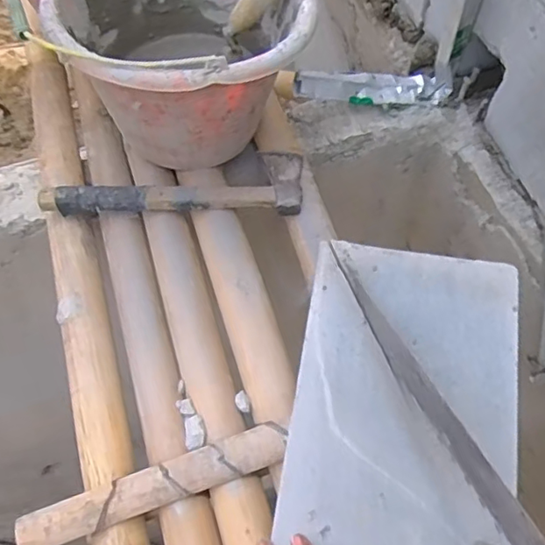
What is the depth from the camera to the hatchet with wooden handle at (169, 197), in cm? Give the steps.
Edge pixels: (39, 192), (301, 190)
True size parallel to the image plane ≈ 34.0 cm
Size in the image = √((301 − 39)² + (192 − 190)²) = 262 px
Focal length ≈ 570 px
Depth = focal length × true size ÷ size in the image = 570 × 34.0 ÷ 262 = 74.0 cm
